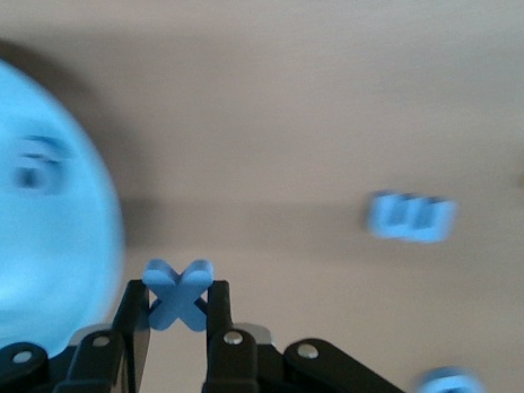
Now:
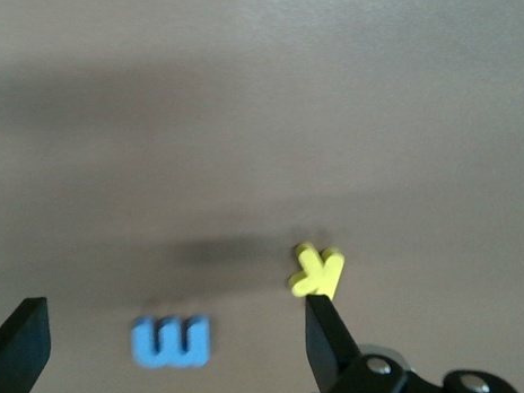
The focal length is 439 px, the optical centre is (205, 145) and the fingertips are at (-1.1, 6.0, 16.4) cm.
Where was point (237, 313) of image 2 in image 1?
[479, 199]
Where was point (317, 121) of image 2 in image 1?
out of view
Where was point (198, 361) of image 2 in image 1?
[430, 238]
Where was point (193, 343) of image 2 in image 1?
[436, 220]
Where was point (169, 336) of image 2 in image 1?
[412, 211]
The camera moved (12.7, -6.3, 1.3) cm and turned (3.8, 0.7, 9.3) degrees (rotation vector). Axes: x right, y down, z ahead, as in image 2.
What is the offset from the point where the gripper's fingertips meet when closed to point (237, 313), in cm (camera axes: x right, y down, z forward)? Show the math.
Match in image 1: (479, 199)
Lens distortion: small
Without the rotation = (479, 199) rotated by (-3.8, -0.7, -9.3) degrees = (481, 183)
Disparity in x = 481 - 237 = 244 px
Pixels from centre = 481 - 205 = 276 px
Depth = (focal length * move right - pixels from centre * move ahead) / disparity = (439 * 12.7 - 276 * 1.3) / 244 = (5575.3 - 358.8) / 244 = 5216.5 / 244 = 21.4 cm
Right of the camera = (x - centre x) * depth / focal length = (237 - 205) * 21.4 / 439 = 1.6 cm
Down from the camera = (y - centre y) * depth / focal length = (313 - 145) * 21.4 / 439 = 8.2 cm
From the fingertips = (right, down, depth) - fingertips = (1.6, 8.2, 21.4) - (-1.1, 6.0, 16.4) = (2.7, 2.2, 5.0) cm
Would the fingertips close on that exact spot? no
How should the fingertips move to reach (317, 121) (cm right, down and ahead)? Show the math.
Match in image 1: out of view, so can't triangulate
Estimated depth ≈ 19.8 cm
Right of the camera = (x - centre x) * depth / focal length = (317 - 205) * 19.8 / 439 = 5.1 cm
Down from the camera = (y - centre y) * depth / focal length = (121 - 145) * 19.8 / 439 = -1.1 cm
From the fingertips = (right, down, depth) - fingertips = (5.1, -1.1, 19.8) - (-1.1, 6.0, 16.4) = (6.2, -7.1, 3.4) cm
Would the fingertips close on that exact spot? no
